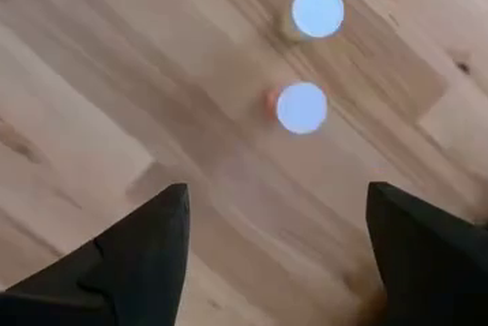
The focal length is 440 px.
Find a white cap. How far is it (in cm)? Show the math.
Location: (303, 105)
Endpoints: (301, 82), (301, 134)
Size in pixels = 134 - 82 = 52 px
Real size ≈ 2.6 cm
Depth = focal length * real size / size in pixels = 440 * 2.6 / 52 = 22.0 cm
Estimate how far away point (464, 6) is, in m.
0.278
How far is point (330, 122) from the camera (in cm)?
28.3
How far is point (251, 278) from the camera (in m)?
0.293
